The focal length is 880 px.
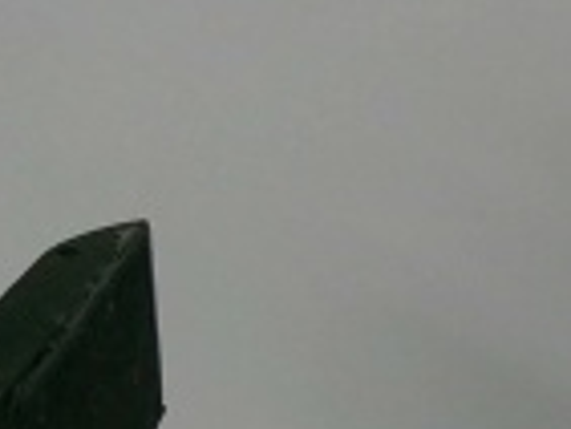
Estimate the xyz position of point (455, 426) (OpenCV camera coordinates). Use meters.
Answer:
(0.036, 0.045, 0.183)

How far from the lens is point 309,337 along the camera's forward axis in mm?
204

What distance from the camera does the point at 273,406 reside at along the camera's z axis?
195mm

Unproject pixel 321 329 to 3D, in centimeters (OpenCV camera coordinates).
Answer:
(0.9, 2.7, 20.5)

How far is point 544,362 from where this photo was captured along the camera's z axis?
18.8cm

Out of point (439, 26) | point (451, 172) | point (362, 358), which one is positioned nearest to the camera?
point (362, 358)

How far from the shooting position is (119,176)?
0.25m

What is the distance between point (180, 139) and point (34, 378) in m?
0.18

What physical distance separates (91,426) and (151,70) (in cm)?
20.2

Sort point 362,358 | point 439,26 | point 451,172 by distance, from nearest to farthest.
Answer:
1. point 362,358
2. point 451,172
3. point 439,26

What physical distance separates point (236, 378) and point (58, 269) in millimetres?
117

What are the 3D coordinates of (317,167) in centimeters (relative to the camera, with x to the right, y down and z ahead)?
(0.9, -1.2, 23.6)

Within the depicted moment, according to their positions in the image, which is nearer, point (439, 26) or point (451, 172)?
point (451, 172)

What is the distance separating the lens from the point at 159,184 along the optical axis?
243 millimetres

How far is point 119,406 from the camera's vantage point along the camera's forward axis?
8.9 cm

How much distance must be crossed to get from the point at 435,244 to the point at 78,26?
14.6cm

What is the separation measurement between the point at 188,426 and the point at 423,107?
10.8cm

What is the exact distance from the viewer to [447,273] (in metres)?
0.21

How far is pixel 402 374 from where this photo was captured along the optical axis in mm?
193

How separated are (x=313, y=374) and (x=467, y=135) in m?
0.08

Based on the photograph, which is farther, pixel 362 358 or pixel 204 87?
pixel 204 87

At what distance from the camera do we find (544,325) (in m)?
0.19
